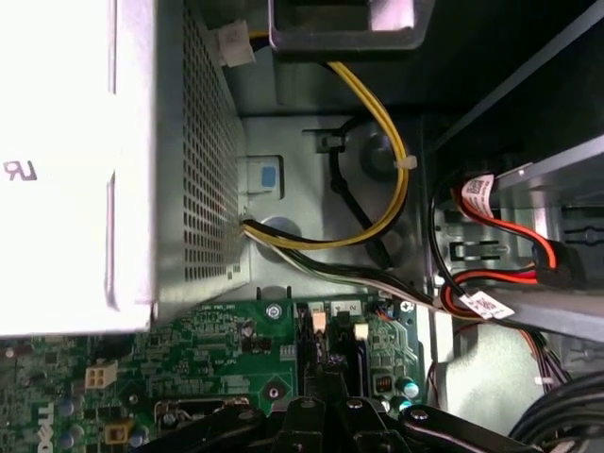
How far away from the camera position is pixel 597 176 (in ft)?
0.44

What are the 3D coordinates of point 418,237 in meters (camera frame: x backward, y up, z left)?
(-0.221, -0.003, -0.070)

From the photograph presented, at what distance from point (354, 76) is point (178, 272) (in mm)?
101

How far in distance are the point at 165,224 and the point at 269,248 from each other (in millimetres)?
148

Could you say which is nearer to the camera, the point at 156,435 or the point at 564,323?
the point at 564,323

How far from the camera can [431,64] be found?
16.6cm

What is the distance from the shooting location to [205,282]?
105 mm

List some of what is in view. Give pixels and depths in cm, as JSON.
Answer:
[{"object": "perforated power supply", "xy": [57, 189], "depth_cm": 6.6}]

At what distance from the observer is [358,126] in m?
0.23

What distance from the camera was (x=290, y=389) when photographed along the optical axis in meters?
0.20

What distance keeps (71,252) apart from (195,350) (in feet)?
0.50

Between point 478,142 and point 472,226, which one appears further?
point 472,226

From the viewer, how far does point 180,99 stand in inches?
3.39

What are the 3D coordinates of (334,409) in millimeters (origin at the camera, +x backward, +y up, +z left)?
(-108, -51, -10)

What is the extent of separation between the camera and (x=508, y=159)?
147 millimetres

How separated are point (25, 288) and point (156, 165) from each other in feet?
0.10

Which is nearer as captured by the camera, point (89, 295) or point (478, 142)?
point (89, 295)

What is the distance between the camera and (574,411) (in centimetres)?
15.0
